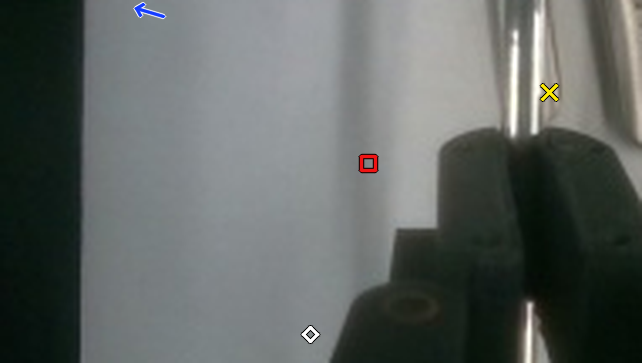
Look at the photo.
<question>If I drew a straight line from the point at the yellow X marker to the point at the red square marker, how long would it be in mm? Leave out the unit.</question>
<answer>44</answer>
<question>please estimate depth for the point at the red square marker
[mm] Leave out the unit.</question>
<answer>161</answer>
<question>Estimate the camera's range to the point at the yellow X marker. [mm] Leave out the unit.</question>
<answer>158</answer>
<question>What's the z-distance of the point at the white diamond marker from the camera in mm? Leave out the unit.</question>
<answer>167</answer>
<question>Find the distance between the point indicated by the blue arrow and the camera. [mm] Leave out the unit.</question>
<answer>158</answer>
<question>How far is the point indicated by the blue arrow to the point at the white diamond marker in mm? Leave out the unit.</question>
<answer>79</answer>
